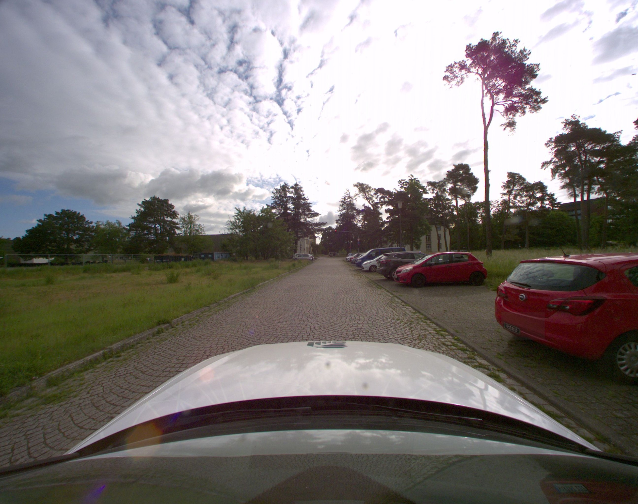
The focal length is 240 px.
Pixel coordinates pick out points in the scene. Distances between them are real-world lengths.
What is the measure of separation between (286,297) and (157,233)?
7422 centimetres

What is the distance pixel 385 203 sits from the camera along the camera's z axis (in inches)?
1757

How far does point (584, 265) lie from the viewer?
3097 mm

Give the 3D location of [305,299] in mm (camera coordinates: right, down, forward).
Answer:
(-599, 1634, 8029)

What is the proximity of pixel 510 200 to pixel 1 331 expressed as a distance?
272ft

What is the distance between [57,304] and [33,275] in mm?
17087

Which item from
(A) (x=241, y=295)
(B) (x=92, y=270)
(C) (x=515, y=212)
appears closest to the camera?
(A) (x=241, y=295)

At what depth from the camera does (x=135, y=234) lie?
6226cm

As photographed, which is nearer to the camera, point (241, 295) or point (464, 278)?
point (241, 295)

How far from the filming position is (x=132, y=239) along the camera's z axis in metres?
63.4

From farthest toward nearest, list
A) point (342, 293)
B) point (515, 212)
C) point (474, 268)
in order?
point (515, 212) > point (474, 268) > point (342, 293)

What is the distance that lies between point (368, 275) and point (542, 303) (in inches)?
539

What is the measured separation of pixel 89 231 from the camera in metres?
73.2

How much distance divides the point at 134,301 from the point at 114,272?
63.0 ft

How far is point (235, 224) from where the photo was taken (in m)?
45.3

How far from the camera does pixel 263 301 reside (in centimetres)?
791

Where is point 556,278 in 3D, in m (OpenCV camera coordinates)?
(3.39, 0.41, 3.48)

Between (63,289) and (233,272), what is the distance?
9243 mm

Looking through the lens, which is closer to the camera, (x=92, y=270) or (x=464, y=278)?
(x=464, y=278)

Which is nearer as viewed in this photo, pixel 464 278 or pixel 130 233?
pixel 464 278

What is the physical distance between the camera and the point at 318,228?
209ft

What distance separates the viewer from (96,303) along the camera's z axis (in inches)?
313

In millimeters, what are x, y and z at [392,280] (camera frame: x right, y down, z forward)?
(3845, 1649, 13196)
